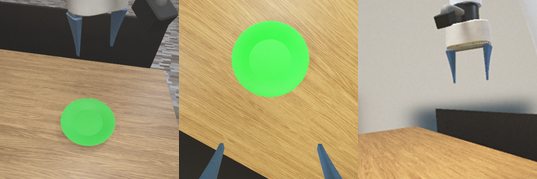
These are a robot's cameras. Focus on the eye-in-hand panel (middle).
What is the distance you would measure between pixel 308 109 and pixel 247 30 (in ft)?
0.80

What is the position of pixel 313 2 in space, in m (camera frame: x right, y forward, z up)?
(0.089, 0.329, 0.171)

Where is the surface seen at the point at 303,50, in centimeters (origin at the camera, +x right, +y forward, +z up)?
(7.5, 35.2, 8.3)

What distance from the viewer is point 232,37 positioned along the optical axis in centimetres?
35.6

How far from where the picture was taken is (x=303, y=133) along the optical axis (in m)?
0.47

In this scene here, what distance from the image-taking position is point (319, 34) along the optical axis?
1.164 ft

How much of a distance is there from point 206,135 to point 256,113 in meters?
0.17

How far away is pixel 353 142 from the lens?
0.48 m

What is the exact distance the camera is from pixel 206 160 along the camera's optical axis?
670 millimetres

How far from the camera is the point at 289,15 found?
1.111 ft

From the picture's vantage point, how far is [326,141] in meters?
0.48

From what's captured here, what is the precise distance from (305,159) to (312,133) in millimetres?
99

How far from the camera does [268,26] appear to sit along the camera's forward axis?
33.2cm

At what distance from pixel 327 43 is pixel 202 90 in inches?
12.38

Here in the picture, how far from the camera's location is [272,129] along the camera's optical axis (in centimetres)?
45.9

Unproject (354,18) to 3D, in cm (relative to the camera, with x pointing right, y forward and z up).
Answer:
(17.5, 34.2, 14.4)
